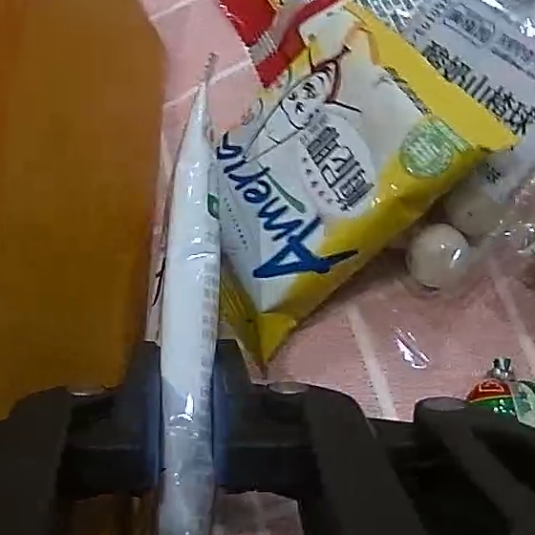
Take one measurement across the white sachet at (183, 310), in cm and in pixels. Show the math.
Physical span ≈ 1.2 cm
Opposite edges: (159, 310), (219, 310)
Span in the image = 219 - 159 = 60 px
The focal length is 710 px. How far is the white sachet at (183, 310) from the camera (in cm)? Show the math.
Distance from the camera = focal length × physical span / span in the image = 710 × 1.2 / 60 = 14.2 cm
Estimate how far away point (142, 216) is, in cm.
20.6
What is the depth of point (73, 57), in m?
0.18
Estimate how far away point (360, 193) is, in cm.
16.0
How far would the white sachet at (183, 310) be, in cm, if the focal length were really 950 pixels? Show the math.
Distance from the camera = focal length × physical span / span in the image = 950 × 1.2 / 60 = 19.0 cm
